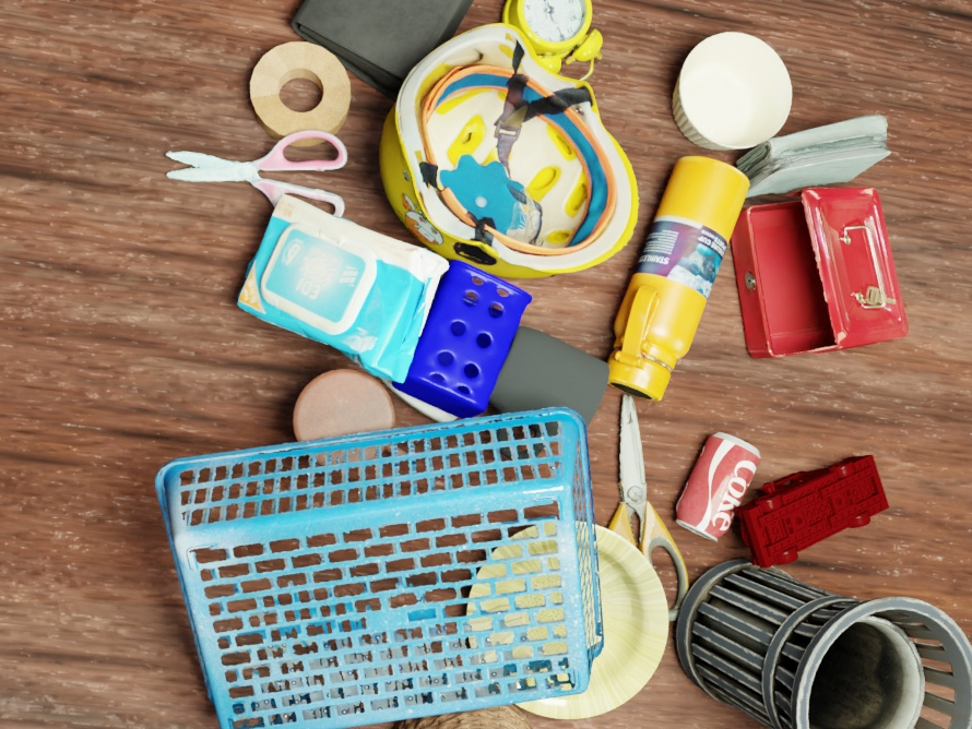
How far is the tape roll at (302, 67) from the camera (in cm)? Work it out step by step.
Edge pixels: (249, 90), (350, 90)
Actual size parallel to the image plane: about 9.7 cm
Size in pixels = 350 - 249 = 101 px
Focal length: about 1000 px
Depth = focal length * actual size / size in pixels = 1000 * 9.7 / 101 = 96.0 cm
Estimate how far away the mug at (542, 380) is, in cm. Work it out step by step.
Edge pixels: (502, 366), (599, 406)
Actual size parallel to the image plane: about 9.8 cm
Size in pixels = sqrt((599 - 502)^2 + (406 - 366)^2) = 105 px
Depth = focal length * actual size / size in pixels = 1000 * 9.8 / 105 = 93.3 cm
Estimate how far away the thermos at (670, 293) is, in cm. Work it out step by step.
Edge pixels: (720, 160), (630, 393)
Actual size parallel to the image plane: about 24.1 cm
Size in pixels = sqrt((720 - 630)^2 + (393 - 160)^2) = 250 px
Depth = focal length * actual size / size in pixels = 1000 * 24.1 / 250 = 96.4 cm
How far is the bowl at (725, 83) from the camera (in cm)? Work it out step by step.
Edge pixels: (672, 92), (792, 92)
Actual size parallel to the image plane: about 12.0 cm
Size in pixels = 792 - 672 = 120 px
Depth = focal length * actual size / size in pixels = 1000 * 12.0 / 120 = 100.0 cm
